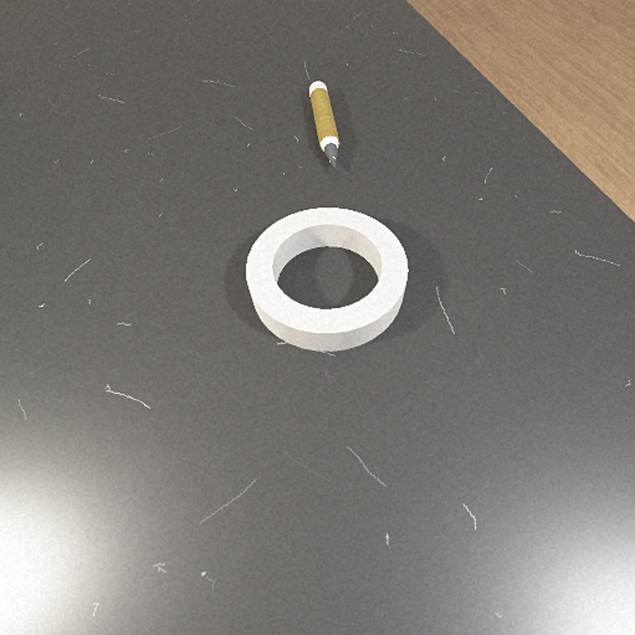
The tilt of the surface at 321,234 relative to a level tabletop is 90°.
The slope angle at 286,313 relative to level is 0°.
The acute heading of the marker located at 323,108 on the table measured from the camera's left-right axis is 83°.
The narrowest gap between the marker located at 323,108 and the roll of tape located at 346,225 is 67 mm.
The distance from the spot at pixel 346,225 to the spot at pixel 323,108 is 165 mm.
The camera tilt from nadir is 33°.
